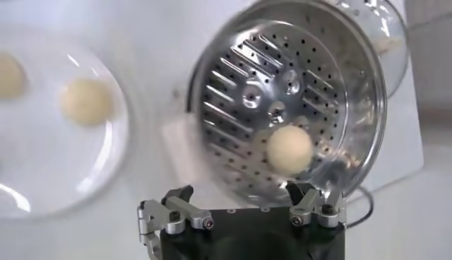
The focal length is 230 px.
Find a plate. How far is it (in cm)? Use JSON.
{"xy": [60, 156], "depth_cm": 42.1}
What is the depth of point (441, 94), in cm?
81.1
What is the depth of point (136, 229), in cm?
48.0
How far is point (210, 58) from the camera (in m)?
0.326
